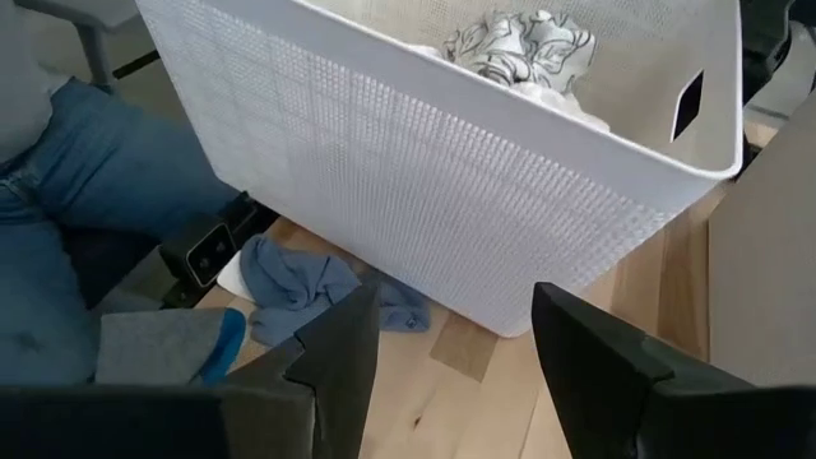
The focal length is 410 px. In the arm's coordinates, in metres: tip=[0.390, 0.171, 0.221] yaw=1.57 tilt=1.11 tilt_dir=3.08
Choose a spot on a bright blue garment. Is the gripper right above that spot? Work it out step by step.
Bright blue garment: at (300, 286)
Where the gripper would land: below the picture
Gap right in the picture ~ -0.078 m
Gap up in the picture ~ 0.132 m
Picture right, in the arm's axes = (cos(yaw), sin(yaw)) = (cos(1.57), sin(1.57)) = (0.001, 1.000)
Picture up, in the arm's axes = (-sin(yaw), cos(yaw)) = (-1.000, 0.001)
Move = gap right * picture right + gap up * picture up = -0.078 * (0.001, 1.000) + 0.132 * (-1.000, 0.001) = (-0.132, -0.078) m
New position = tip + move = (0.390, 0.171) + (-0.132, -0.078) = (0.258, 0.093) m
Length of the move = sqrt((-0.132)**2 + (-0.078)**2) = 0.153 m
Lined up (within 0.02 m)? 0.153 >= 0.02, so no
